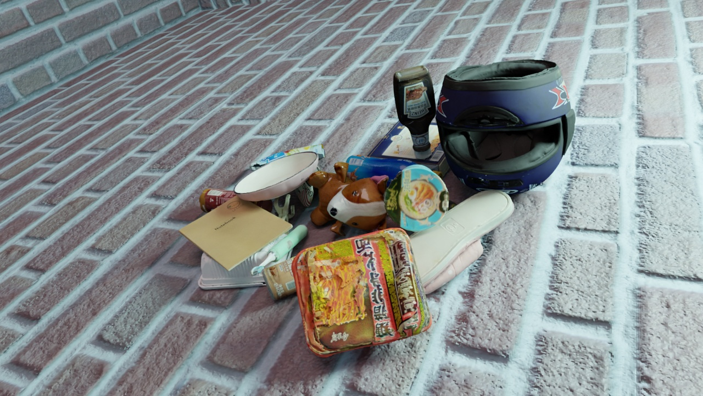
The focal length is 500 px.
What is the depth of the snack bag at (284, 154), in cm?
125.8
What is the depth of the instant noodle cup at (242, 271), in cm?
97.1
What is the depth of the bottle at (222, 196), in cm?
112.9
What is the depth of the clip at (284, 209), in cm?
105.7
